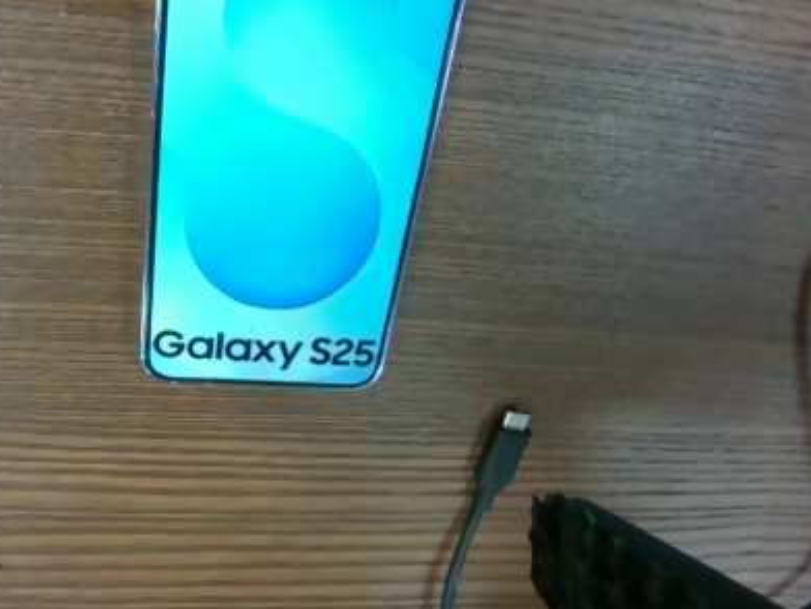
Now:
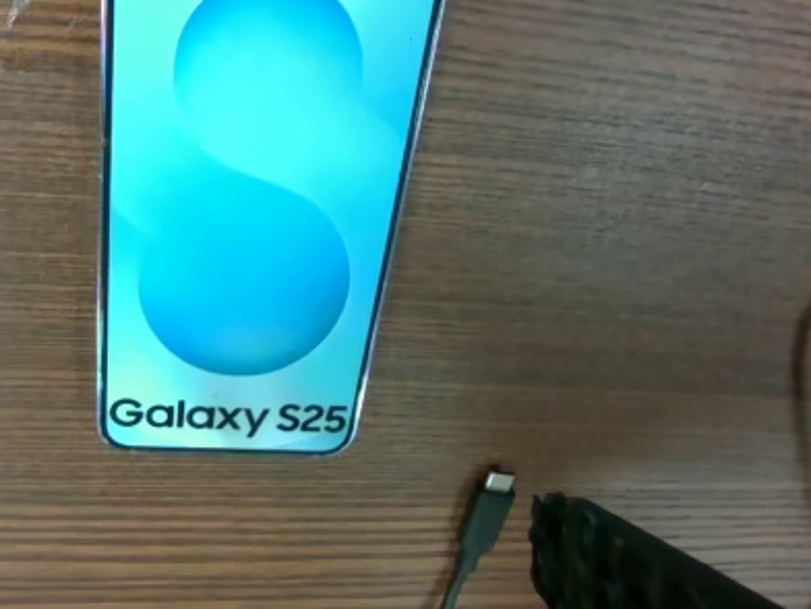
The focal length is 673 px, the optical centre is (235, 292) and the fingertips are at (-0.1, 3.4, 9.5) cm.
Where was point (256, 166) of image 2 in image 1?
[298, 107]
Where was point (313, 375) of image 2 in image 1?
[345, 310]
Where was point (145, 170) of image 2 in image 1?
[195, 110]
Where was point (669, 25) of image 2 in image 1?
out of view
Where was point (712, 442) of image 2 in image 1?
[719, 387]
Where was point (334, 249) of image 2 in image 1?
[367, 188]
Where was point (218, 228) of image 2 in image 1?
[261, 167]
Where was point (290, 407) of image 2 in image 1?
[322, 340]
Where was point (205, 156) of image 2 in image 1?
[252, 97]
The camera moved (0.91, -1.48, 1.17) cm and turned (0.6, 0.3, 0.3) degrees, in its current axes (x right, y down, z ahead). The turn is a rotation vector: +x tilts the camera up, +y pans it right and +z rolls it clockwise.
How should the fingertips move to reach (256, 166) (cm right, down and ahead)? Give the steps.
Match in image 1: (298, 107)
Lens distortion: small
Corrected for the turn = (298, 107) rotated by (-0.6, -0.3, -0.3) degrees = (293, 114)
Parallax in y = 114 − 166 = -52 px
Pixels from centre = 114 − 292 = -178 px
Depth = (focal length × move down − pixels from centre × move ahead) / parallax = (673 × (-1.48) − (-178) × 1.17) / (-52) = (-996.04 − (-208.26)) / (-52) = -787.78 / (-52) = 15.1 cm
Right of the camera = (x − centre x) × depth / focal length = (256 − 235) × 15.1 / 673 = 0.5 cm
Down from the camera = (y − centre y) × depth / focal length = (166 − 292) × 15.1 / 673 = -2.8 cm
From the fingertips = (right, down, depth) − fingertips = (0.5, -2.8, 15.1) − (-0.1, 3.4, 9.5) = (0.6, -6.2, 5.6) cm
Between the fingers? no
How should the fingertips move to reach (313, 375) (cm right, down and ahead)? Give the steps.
Match in image 1: (345, 310)
Lens distortion: small
Corrected for the turn = (345, 310) rotated by (-0.6, -0.3, -0.3) degrees = (342, 316)
Parallax in y = 316 − 375 = -59 px
Pixels from centre = 316 − 292 = 24 px
Depth = (focal length × move down − pixels from centre × move ahead) / parallax = (673 × (-1.48) − 24 × 1.17) / (-59) = (-996.04 − 28.08) / (-59) = -1024.12 / (-59) = 17.4 cm
Right of the camera = (x − centre x) × depth / focal length = (313 − 235) × 17.4 / 673 = 2.0 cm
Down from the camera = (y − centre y) × depth / focal length = (375 − 292) × 17.4 / 673 = 2.1 cm
From the fingertips = (right, down, depth) − fingertips = (2.0, 2.1, 17.4) − (-0.1, 3.4, 9.5) = (2.1, -1.3, 7.9) cm
Between the fingers? no
